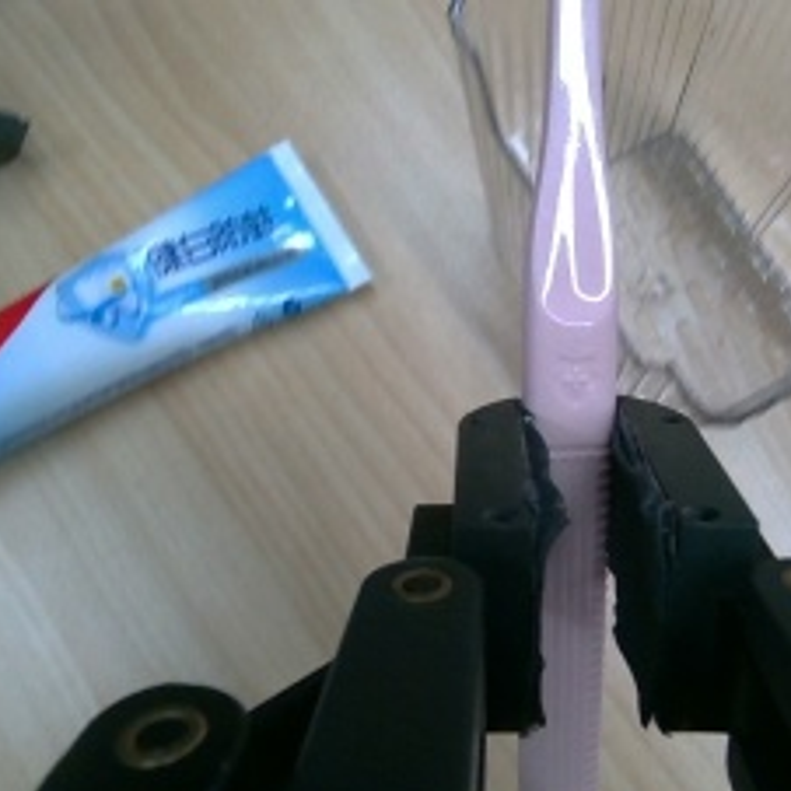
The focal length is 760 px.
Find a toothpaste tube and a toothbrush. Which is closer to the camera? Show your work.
Toothpaste tube: pixel (243, 257), depth ≈ 24.8 cm
Toothbrush: pixel (568, 285), depth ≈ 9.0 cm
Comparison: 9.0 < 24.8
Answer: toothbrush
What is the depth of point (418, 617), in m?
0.066
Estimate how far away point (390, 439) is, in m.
0.252
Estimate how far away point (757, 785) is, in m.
0.070
